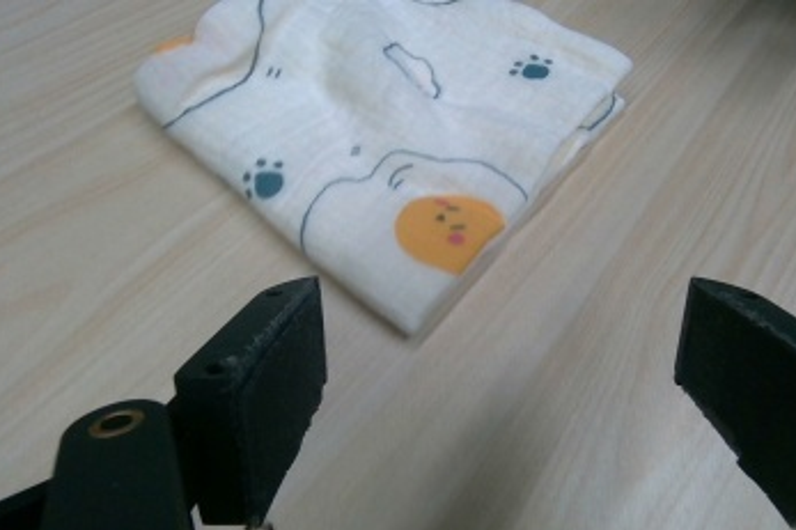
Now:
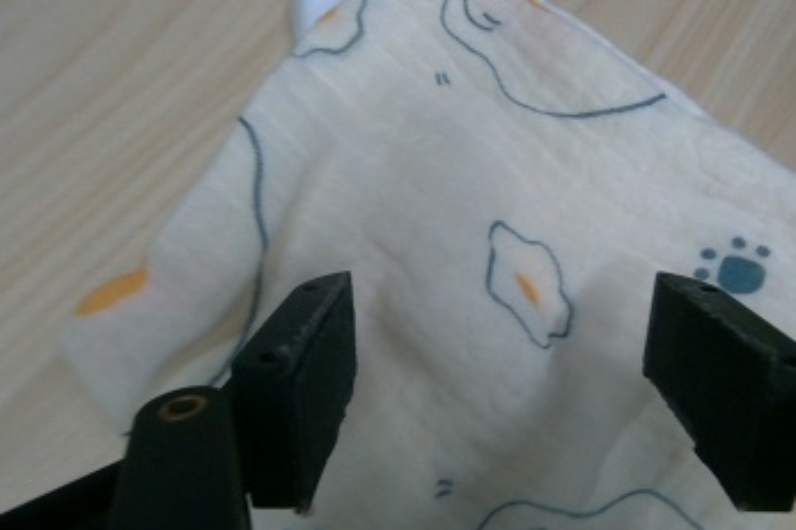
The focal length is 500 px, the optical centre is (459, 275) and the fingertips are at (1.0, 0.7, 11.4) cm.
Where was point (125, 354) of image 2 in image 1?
[178, 73]
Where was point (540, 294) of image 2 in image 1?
[421, 82]
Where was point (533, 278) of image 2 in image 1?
[418, 75]
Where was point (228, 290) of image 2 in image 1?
[240, 46]
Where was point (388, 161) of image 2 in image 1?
[335, 10]
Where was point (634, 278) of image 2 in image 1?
[475, 75]
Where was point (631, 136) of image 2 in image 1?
[475, 10]
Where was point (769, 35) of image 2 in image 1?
out of view
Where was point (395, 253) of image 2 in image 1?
[335, 46]
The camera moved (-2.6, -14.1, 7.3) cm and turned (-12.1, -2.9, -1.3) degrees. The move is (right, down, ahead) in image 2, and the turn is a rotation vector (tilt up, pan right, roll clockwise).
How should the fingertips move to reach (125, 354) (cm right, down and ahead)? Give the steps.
Match in image 1: (178, 73)
Lens distortion: small
With the camera's turn undone = (178, 73) rotated by (12.1, 2.9, 1.3) degrees = (186, -62)
Parallax in y = -62 - 354 = -416 px
Pixels from centre = -62 - 275 = -337 px
Depth = (focal length · move down - pixels from centre · move ahead) / parallax = (500 · (-14.1) - (-337) · 7.3) / (-416) = (-7050 - (-2460.1)) / (-416) = -4589.9 / (-416) = 11.0 cm
Right of the camera = (x - centre x) · depth / focal length = (125 - 459) · 11.0 / 500 = -7.3 cm
Down from the camera = (y - centre y) · depth / focal length = (354 - 275) · 11.0 / 500 = 1.7 cm
From the fingertips = (right, down, depth) - fingertips = (-7.3, 1.7, 11.0) - (1.0, 0.7, 11.4) = (-8.3, 1.0, -0.4) cm
Would the fingertips close on that exact spot? no
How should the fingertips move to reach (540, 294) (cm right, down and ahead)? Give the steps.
Match in image 1: (421, 82)
Lens distortion: small
With the camera's turn undone = (421, 82) rotated by (12.1, 2.9, 1.3) degrees = (450, -52)
Parallax in y = -52 - 294 = -346 px
Pixels from centre = -52 - 275 = -327 px
Depth = (focal length · move down - pixels from centre · move ahead) / parallax = (500 · (-14.1) - (-327) · 7.3) / (-346) = (-7050 - (-2387.1)) / (-346) = -4662.9 / (-346) = 13.5 cm
Right of the camera = (x - centre x) · depth / focal length = (540 - 459) · 13.5 / 500 = 2.2 cm
Down from the camera = (y - centre y) · depth / focal length = (294 - 275) · 13.5 / 500 = 0.5 cm
From the fingertips = (right, down, depth) - fingertips = (2.2, 0.5, 13.5) - (1.0, 0.7, 11.4) = (1.2, -0.2, 2.1) cm
Would the fingertips close on that exact spot? no
